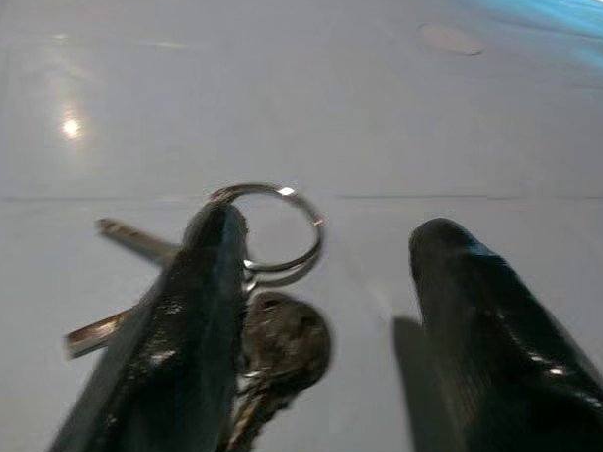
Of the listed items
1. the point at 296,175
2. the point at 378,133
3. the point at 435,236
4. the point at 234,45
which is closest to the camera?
the point at 435,236

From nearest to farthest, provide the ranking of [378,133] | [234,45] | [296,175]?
[296,175] → [378,133] → [234,45]

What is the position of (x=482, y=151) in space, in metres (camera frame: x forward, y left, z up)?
(0.194, -0.088, 0.036)

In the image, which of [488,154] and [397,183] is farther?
[488,154]

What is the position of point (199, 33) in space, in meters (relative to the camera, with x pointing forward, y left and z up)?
(0.223, 0.057, 0.108)

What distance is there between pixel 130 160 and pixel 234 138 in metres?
0.04

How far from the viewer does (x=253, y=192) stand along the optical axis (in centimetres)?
14.4

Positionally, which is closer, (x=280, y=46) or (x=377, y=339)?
(x=377, y=339)

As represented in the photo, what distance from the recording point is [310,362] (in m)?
0.10

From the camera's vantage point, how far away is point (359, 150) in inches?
6.85

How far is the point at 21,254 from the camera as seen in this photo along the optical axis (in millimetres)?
111

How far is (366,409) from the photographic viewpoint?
0.10m

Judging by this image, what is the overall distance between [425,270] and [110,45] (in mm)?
190

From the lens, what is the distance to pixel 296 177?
153 millimetres

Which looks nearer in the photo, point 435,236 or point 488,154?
point 435,236

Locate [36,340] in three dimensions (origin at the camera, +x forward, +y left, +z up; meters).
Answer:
(0.095, 0.064, -0.028)

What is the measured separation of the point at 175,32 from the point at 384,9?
0.568 feet

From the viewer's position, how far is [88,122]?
0.506ft

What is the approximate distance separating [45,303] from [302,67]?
0.558 feet

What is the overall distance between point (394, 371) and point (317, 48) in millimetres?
196

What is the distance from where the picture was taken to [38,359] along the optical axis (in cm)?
9.2

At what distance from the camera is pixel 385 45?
262mm

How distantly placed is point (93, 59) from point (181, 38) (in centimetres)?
5.0
